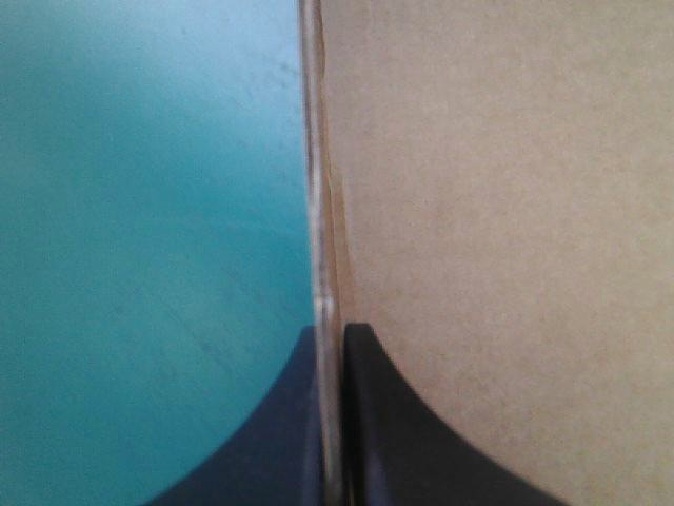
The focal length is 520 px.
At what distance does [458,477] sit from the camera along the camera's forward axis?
0.205ft

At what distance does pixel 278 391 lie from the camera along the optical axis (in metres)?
0.09

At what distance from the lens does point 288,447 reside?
7.1cm

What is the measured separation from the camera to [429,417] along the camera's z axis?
3.10 inches

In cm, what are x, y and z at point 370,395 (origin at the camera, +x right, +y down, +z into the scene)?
(0.6, 2.8, 8.5)

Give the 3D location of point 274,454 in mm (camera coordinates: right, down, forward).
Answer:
(-8, 30, 69)

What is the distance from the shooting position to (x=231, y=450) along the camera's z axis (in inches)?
2.81

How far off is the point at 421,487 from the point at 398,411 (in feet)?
0.07

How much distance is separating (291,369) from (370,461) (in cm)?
3.0

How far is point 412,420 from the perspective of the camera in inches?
3.07

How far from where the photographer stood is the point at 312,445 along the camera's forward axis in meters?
0.07

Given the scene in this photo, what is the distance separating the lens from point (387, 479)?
0.06 metres

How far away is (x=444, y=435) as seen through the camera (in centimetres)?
7.3

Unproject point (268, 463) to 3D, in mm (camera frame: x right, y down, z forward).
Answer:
(-8, 30, 67)
